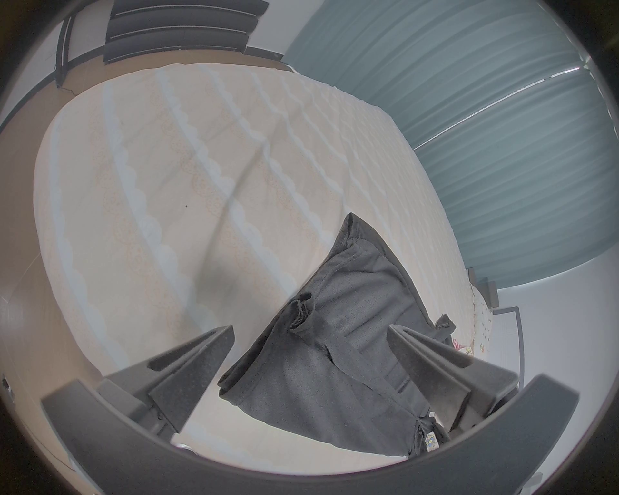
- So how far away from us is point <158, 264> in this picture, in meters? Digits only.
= 0.099
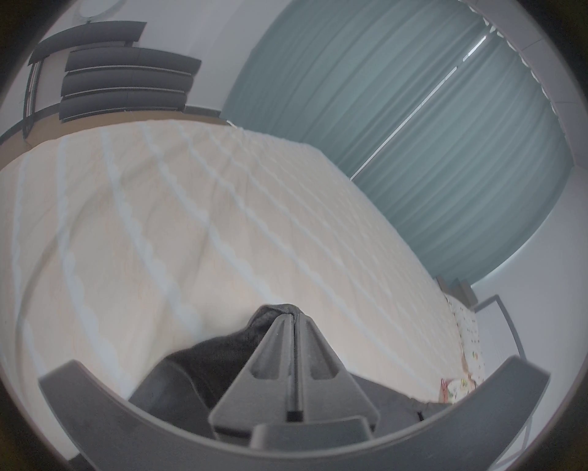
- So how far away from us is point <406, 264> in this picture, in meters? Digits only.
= 0.644
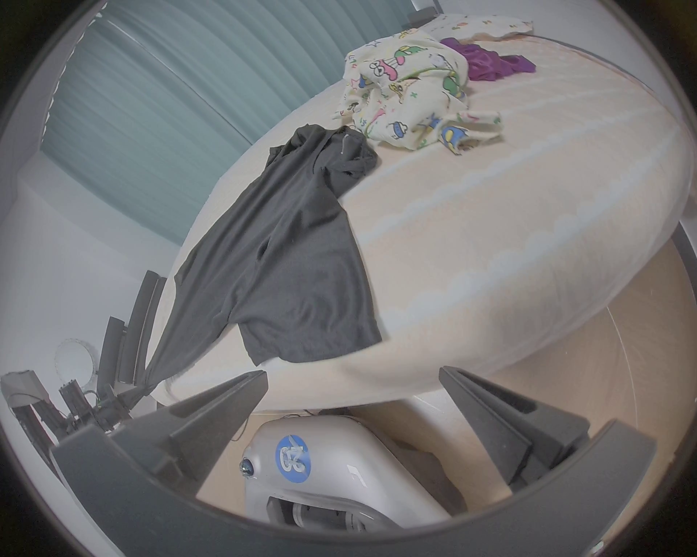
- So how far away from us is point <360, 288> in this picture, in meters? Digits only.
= 0.132
